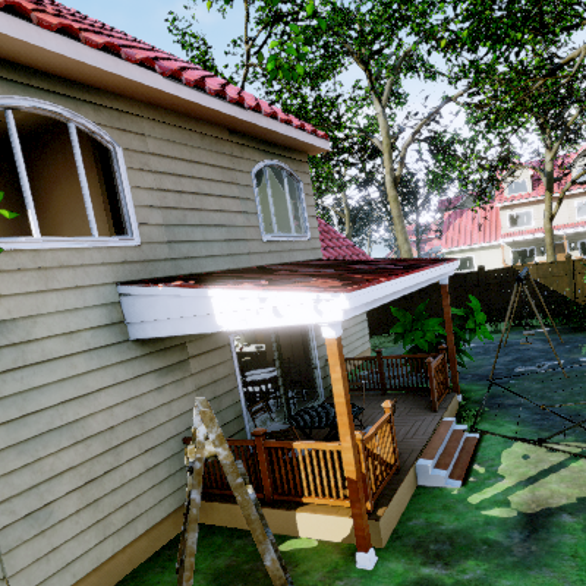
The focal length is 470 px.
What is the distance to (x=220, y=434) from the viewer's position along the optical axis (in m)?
4.29

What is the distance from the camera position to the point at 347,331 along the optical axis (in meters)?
14.9

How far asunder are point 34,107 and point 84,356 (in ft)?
9.29

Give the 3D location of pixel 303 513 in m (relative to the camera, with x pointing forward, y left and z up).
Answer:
(5.86, -0.16, -2.86)

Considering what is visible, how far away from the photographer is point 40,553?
16.4 ft

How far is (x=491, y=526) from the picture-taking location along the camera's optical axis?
5.34 metres

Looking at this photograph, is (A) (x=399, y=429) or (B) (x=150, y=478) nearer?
(B) (x=150, y=478)

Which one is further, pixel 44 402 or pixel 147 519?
pixel 147 519

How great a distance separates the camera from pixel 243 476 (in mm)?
4436

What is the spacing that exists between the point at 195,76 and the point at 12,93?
122 inches

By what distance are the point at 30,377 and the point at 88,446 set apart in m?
1.08

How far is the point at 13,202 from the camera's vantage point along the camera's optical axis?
8526 millimetres

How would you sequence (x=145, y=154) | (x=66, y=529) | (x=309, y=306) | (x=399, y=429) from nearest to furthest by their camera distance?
(x=309, y=306)
(x=66, y=529)
(x=145, y=154)
(x=399, y=429)

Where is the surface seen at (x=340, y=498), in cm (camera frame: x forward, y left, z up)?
(574, -62, -263)

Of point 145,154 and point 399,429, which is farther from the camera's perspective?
point 399,429

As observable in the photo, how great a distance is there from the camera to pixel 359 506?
501 cm

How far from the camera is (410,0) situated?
875cm

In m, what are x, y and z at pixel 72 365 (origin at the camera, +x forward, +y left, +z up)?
(5.63, 2.52, -0.86)

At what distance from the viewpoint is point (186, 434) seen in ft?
22.9

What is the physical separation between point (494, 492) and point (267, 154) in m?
7.46

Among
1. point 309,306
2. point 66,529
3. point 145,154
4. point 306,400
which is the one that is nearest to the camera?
point 309,306

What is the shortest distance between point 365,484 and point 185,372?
317 centimetres

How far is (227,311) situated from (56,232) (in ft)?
14.5
